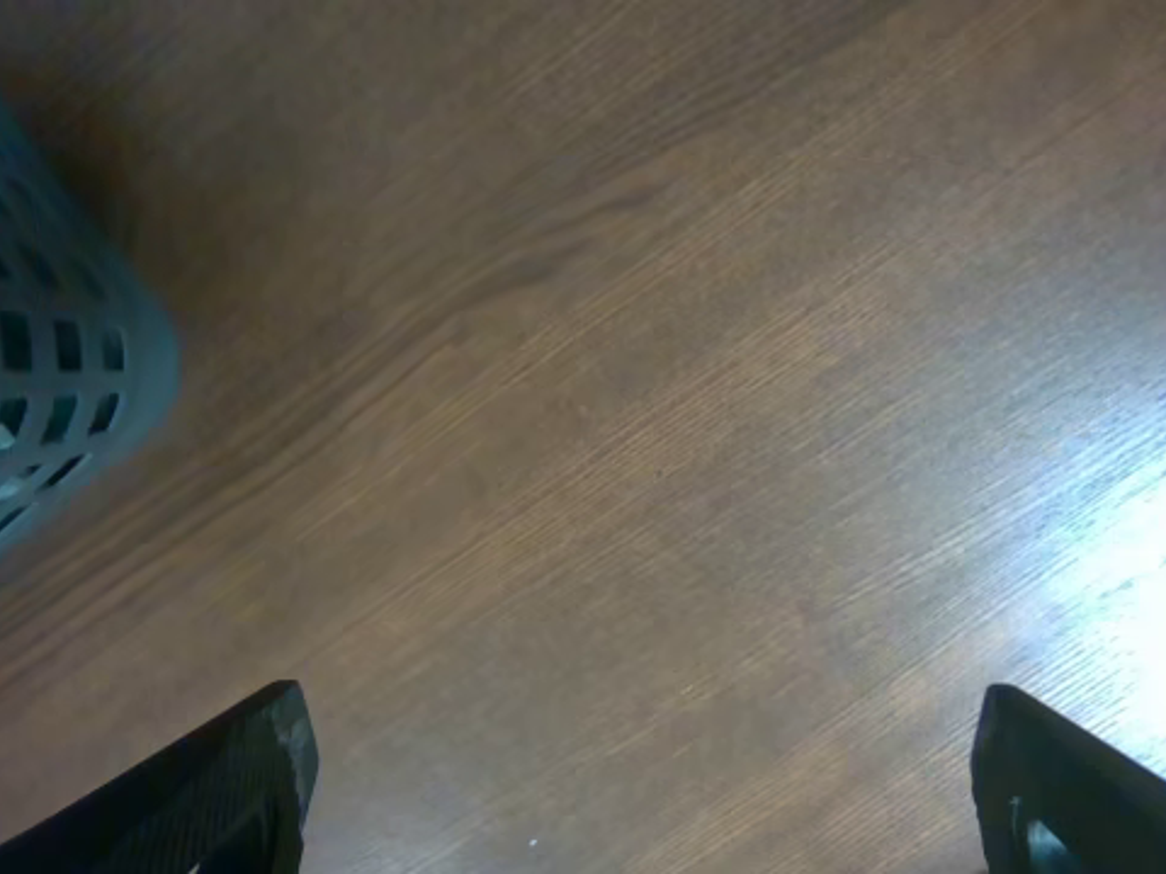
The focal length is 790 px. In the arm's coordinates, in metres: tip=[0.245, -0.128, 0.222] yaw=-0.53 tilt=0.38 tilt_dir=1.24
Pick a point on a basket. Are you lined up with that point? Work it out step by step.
Basket: at (25, 336)
Spot straight below the gripper: (693, 487)
Gap right in the picture ~ -0.208 m
Gap up in the picture ~ 0.055 m
Picture right, in the arm's axes = (cos(yaw), sin(yaw)) = (cos(-0.53), sin(-0.53)) = (0.863, -0.506)
Picture up, in the arm's axes = (-sin(yaw), cos(yaw)) = (0.506, 0.863)
Move = gap right * picture right + gap up * picture up = -0.208 * (0.863, -0.506) + 0.055 * (0.506, 0.863) = (-0.152, 0.153) m
Goal = tip + move = (0.245, -0.128) + (-0.152, 0.153) = (0.093, 0.025) m
Length of the move = sqrt((-0.152)**2 + 0.153**2) = 0.216 m
Lined up (within 0.02 m)? 0.216 >= 0.02, so no
